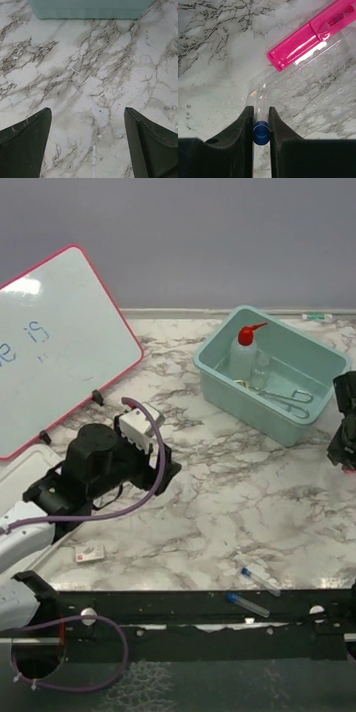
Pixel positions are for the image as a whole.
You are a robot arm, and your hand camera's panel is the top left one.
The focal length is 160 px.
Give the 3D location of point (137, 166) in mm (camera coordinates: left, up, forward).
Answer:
(-33, -52, 105)

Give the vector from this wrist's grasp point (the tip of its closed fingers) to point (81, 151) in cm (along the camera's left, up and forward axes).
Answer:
(1.3, -8.8, 12.8)

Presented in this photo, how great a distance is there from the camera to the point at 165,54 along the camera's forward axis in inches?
14.20

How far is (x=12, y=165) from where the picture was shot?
0.257 ft

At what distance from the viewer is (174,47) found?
369mm

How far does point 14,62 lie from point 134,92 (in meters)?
0.245

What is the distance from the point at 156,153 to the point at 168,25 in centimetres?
40.5

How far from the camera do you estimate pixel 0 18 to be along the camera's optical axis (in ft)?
1.142

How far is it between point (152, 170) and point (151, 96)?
0.870 feet

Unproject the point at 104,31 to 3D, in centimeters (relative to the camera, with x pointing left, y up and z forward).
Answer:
(-3.6, 13.1, 36.4)

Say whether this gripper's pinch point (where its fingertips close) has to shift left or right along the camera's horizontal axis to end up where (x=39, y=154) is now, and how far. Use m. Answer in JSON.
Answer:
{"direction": "left", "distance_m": 0.035}

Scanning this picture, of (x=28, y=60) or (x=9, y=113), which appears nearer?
(x=9, y=113)

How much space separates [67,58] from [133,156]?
0.844ft

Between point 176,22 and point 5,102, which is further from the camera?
point 176,22

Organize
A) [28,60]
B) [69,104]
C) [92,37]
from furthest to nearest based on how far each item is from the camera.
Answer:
1. [92,37]
2. [28,60]
3. [69,104]

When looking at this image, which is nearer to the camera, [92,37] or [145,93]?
[145,93]

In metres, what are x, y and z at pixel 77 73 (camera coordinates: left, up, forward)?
(0.023, 0.030, 0.324)

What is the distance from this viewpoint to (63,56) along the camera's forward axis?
334 mm

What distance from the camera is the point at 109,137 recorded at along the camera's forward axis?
29.0 centimetres

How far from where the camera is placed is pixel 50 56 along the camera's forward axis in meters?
0.331

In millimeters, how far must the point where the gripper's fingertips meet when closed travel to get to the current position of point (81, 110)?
154

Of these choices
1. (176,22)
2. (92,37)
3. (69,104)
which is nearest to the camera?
(69,104)

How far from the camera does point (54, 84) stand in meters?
0.312

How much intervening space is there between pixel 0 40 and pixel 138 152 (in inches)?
13.41

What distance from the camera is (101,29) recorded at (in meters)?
0.365

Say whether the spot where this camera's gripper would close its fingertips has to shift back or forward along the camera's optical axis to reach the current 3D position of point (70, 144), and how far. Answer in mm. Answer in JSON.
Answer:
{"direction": "forward", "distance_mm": 131}

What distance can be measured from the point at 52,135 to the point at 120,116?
12.8 cm
